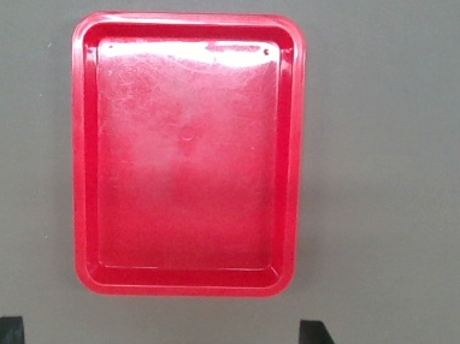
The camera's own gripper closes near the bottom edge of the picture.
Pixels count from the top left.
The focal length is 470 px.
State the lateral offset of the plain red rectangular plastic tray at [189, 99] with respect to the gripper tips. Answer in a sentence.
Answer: The horizontal offset in the image from the tool tip to the plain red rectangular plastic tray at [189, 99] is 0.2 inches right.
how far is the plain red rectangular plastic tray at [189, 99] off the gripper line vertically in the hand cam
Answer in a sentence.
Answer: In the end effector frame, the vertical misalignment between the approach axis and the plain red rectangular plastic tray at [189, 99] is 3.4 inches up.
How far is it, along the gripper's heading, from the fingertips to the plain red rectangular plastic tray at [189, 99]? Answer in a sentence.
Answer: The gripper's remaining advance to be level with the plain red rectangular plastic tray at [189, 99] is 16.1 inches.
